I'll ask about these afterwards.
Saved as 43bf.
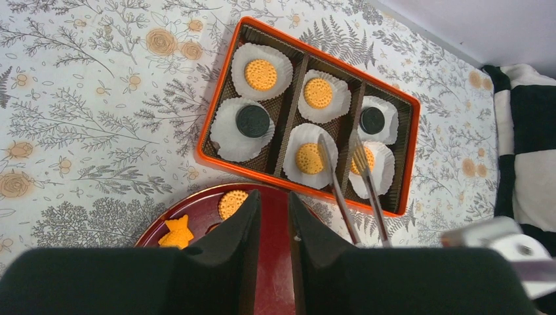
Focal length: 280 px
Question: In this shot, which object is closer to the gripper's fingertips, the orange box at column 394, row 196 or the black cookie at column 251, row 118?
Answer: the black cookie

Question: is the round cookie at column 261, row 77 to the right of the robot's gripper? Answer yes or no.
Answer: no

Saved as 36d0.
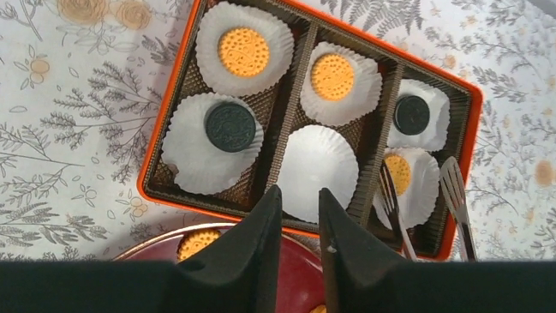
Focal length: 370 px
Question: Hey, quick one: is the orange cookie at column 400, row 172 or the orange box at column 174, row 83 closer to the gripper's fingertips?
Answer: the orange box

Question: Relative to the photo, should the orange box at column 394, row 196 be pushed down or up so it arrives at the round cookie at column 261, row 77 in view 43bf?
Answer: up

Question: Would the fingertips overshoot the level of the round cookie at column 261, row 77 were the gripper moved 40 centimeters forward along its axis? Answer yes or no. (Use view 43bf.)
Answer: yes

